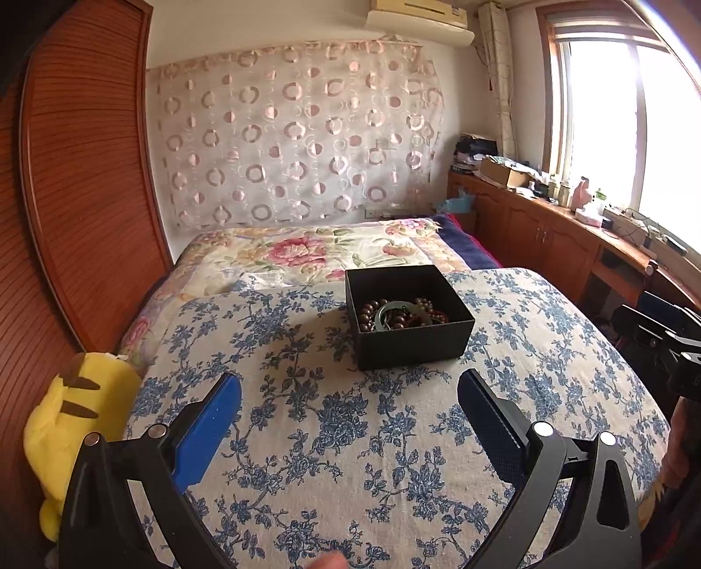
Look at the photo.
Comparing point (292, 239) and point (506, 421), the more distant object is point (292, 239).
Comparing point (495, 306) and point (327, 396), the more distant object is point (495, 306).
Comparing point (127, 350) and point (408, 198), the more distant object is point (408, 198).
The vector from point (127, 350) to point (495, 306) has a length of 0.896 metres.
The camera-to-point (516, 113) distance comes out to 1.476 metres.
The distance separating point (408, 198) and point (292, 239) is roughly 1.232 metres.
